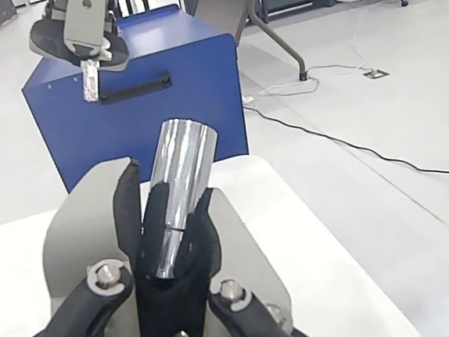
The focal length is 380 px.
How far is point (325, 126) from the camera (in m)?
2.036
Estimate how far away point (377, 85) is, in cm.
229.1
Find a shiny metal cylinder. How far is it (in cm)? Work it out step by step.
Position in the image: (187, 145)
Edges: (159, 277), (191, 121)
Size in pixels = sqrt((191 - 159)**2 + (277 - 121)**2) = 159 px
True size ~ 5.1 cm
Depth = focal length * true size / size in pixels = 380 * 5.1 / 159 = 12.2 cm
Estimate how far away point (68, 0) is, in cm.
23.0
